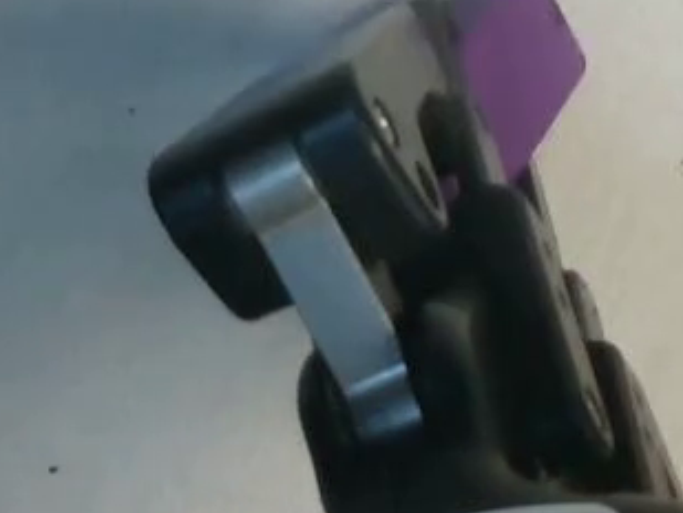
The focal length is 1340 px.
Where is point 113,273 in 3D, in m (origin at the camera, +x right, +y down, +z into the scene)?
(-0.049, 0.003, 0.285)

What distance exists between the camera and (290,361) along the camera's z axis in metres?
0.308

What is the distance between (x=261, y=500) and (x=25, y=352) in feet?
0.248

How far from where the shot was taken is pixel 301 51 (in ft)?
0.854

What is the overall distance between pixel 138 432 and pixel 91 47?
0.101 m

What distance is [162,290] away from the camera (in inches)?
11.42

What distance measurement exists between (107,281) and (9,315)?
2.3 centimetres

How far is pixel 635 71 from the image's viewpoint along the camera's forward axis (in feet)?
0.902

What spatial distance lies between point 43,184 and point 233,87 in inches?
1.72

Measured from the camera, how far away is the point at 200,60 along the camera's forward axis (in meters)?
0.258

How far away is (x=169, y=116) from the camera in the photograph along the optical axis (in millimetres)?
265

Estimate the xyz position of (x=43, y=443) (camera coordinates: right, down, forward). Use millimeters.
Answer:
(-70, 44, 312)

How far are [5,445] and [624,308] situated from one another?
147 mm

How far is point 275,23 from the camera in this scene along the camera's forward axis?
10.09 inches

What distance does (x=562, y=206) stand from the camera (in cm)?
29.2

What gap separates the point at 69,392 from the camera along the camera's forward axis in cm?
30.4

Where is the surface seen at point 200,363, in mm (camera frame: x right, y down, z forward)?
(-32, 24, 304)
